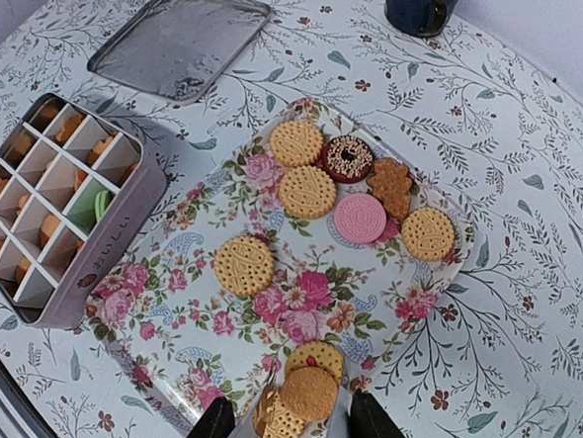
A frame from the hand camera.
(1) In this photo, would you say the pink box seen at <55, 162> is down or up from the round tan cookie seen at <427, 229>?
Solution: up
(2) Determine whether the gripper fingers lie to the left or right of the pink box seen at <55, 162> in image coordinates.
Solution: right
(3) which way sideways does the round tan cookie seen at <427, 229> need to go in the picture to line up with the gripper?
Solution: left
